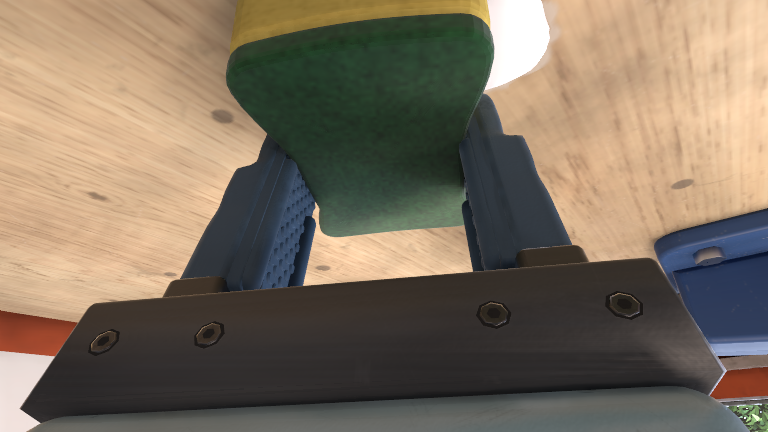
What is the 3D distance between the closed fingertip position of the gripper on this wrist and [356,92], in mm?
46

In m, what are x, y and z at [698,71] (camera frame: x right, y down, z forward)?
(0.123, -0.056, 0.167)

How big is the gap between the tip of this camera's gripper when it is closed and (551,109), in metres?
0.081

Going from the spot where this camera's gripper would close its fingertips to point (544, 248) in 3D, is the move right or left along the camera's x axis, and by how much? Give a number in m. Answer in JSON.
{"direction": "right", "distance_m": 0.030}

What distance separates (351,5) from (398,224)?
0.091 meters

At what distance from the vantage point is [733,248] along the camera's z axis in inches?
11.59

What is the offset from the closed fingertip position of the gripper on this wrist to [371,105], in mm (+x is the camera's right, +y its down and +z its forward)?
(-3, -2, -41)

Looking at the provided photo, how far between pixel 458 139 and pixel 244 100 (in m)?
0.058

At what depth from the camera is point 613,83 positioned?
0.171 metres

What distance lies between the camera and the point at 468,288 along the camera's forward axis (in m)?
0.066

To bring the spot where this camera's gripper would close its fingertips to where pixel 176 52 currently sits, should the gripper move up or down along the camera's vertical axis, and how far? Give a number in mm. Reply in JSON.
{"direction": "up", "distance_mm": 31}

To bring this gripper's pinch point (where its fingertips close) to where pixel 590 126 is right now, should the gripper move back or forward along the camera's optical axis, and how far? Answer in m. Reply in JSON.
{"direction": "forward", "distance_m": 0.043}

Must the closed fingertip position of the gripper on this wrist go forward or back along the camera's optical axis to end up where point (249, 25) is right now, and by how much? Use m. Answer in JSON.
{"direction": "back", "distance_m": 0.049}

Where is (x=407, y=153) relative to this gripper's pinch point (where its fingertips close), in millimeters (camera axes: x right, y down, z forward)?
(7, 8, -23)

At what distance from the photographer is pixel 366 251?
31.3 cm

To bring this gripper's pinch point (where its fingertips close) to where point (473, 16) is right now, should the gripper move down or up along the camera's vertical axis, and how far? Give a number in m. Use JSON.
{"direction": "up", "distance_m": 0.017}

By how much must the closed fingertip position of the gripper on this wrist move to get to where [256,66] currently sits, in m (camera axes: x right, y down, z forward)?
(-0.029, -0.008, -0.054)

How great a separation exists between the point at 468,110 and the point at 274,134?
5.2cm

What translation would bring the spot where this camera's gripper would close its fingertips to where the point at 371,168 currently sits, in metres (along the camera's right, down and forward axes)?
(-0.004, 0.011, -0.016)

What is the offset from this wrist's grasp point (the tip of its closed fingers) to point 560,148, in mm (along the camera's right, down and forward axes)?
(86, -7, 57)
